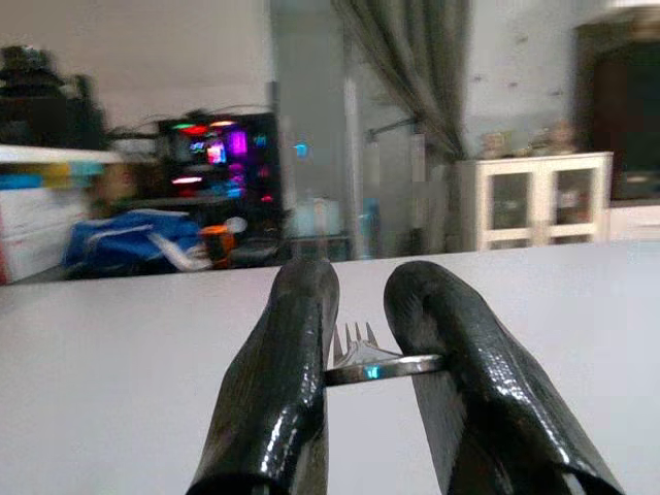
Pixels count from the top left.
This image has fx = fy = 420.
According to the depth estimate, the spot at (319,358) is 2.6 inches from the camera.
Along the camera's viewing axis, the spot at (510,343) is 2.7 inches out.
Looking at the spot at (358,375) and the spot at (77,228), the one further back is the spot at (77,228).
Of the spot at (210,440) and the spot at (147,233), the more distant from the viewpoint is the spot at (147,233).
